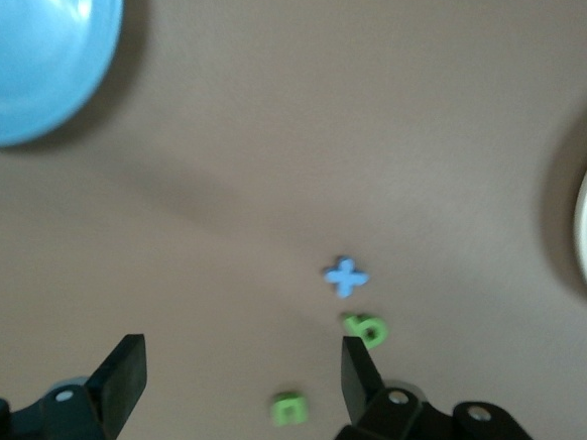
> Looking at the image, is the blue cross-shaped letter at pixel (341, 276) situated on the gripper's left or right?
Right
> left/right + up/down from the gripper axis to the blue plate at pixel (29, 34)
14.9 centimeters left and 17.4 centimeters up
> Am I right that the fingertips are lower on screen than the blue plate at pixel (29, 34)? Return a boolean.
True
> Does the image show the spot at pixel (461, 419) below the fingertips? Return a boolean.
True
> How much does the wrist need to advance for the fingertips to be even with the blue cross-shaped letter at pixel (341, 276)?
Approximately 12.9 centimeters
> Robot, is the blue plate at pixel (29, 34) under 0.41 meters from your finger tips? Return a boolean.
True
